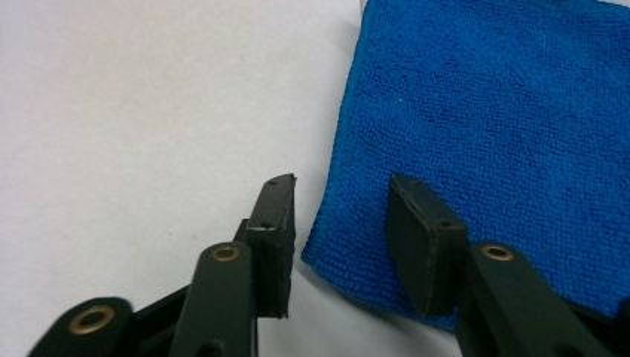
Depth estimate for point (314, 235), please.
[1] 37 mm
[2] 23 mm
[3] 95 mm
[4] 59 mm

[3]

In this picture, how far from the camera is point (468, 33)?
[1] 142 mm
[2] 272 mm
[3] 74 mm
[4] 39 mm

[1]

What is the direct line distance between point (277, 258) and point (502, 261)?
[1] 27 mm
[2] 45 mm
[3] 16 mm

[2]

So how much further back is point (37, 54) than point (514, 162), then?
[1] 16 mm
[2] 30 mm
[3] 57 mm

[3]

